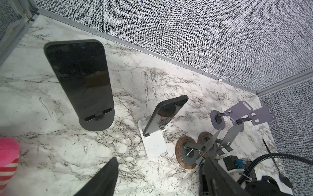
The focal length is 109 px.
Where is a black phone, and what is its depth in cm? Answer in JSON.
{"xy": [81, 76], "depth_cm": 17.6}
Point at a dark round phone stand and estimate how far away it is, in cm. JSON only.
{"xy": [96, 122], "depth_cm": 28.7}
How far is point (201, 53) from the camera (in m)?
0.510
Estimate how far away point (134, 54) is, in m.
0.421
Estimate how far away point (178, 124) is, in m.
0.391
